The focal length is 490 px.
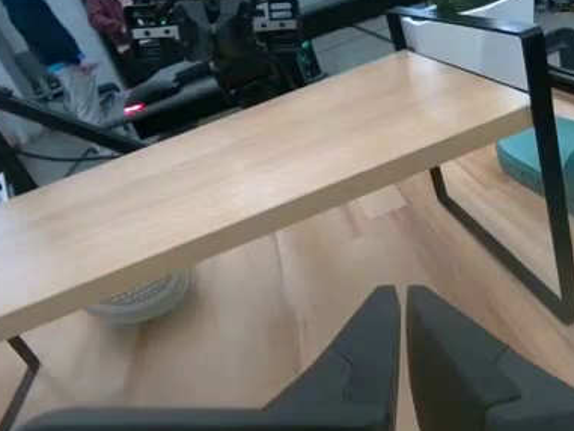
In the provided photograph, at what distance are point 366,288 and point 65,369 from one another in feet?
0.906

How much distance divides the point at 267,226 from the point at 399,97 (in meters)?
0.132

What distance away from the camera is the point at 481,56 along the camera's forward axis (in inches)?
10.24

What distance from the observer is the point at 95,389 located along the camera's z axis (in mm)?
416

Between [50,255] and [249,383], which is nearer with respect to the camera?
[50,255]

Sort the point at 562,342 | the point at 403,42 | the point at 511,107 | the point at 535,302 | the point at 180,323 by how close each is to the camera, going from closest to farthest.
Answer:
the point at 511,107 → the point at 562,342 → the point at 535,302 → the point at 403,42 → the point at 180,323

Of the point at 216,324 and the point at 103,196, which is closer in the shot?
the point at 103,196

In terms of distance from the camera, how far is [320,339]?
0.359 meters

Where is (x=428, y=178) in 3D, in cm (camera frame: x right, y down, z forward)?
(15.3, -4.0, 51.1)

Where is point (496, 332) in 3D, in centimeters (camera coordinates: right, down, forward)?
(13.6, 7.6, 29.9)

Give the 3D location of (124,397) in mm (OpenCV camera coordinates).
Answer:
(-123, 140, 394)

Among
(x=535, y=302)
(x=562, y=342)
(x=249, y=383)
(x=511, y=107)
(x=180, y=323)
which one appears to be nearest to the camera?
(x=511, y=107)

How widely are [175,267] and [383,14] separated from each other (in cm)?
94.2

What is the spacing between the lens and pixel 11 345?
51.1 centimetres

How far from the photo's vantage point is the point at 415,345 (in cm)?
8.9

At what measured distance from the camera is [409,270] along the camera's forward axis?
38.9 cm

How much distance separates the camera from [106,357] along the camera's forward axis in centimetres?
44.9

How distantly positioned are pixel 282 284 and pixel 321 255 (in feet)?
0.153

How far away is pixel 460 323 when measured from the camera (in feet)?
0.265

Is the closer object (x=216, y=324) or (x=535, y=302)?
(x=535, y=302)

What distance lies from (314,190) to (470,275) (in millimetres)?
192

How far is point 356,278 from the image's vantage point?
1.337ft

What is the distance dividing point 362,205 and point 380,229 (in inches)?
2.38
